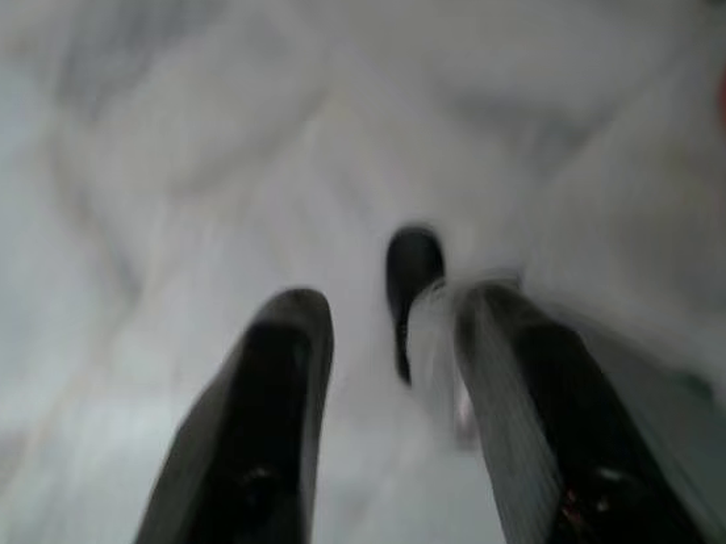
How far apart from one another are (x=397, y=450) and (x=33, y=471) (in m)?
0.472

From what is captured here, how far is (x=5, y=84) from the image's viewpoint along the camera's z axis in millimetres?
773

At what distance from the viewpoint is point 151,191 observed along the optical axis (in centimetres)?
70.2

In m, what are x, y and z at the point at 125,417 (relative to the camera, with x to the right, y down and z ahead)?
(-0.307, 0.188, 0.684)

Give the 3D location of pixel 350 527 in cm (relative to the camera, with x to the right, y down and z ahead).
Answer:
(-1.6, 31.8, 66.5)

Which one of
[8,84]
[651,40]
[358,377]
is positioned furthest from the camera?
[651,40]

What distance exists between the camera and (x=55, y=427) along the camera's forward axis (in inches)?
26.97

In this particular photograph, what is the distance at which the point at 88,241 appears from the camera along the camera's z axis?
2.310 ft

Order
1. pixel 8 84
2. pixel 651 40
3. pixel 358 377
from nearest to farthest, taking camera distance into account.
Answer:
pixel 358 377
pixel 8 84
pixel 651 40

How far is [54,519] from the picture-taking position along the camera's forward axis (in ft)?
2.229

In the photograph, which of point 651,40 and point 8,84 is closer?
point 8,84

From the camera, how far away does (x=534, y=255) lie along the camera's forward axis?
700 mm

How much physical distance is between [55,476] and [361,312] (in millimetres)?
448

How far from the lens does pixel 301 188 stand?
2.289 ft

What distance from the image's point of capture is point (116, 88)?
2.386 ft

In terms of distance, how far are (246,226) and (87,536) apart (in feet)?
1.468

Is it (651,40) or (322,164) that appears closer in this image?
(322,164)

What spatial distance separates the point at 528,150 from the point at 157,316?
0.556m

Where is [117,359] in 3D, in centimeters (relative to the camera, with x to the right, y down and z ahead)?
(-32.0, 11.4, 68.9)

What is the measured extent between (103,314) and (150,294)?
0.069m

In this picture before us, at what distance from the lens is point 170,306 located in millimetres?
692

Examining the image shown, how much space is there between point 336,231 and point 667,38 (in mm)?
681
